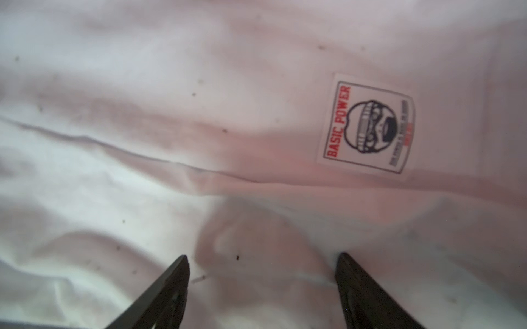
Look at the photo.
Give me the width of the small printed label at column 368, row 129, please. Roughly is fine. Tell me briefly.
I'd put it at 4 cm.
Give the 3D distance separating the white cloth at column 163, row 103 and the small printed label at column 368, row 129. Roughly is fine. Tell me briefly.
About 10 cm apart.
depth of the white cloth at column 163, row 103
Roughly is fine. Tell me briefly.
Looks like 10 cm.
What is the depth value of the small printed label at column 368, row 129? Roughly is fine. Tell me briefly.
9 cm from the camera.
